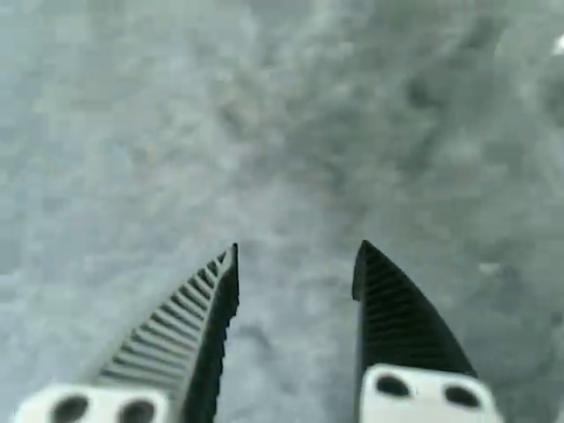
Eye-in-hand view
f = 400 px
> how far apart pixel <281, 194> and pixel <99, 50>
Measure in centimeters.
8.3
> does pixel <500, 250> sit further than 11 centimetres away from the lens
yep
> From where this photo was taken, how far away is pixel <539, 70> in centimeters?
13.9
> Find the distance between pixel <214, 73> and the camera. Measure in centimeters.
14.3
> Give an estimate of the distance between pixel <500, 250> and pixel <539, 70>. Measure in centimeters.
6.6
> Find the distance between pixel <181, 93> and the camera. Measure in centimeters.
14.5
> Can you measure pixel <448, 105> to pixel <214, 73> in centimeters?
8.4
> Depth reading at pixel <99, 50> in centimeters?
14.3
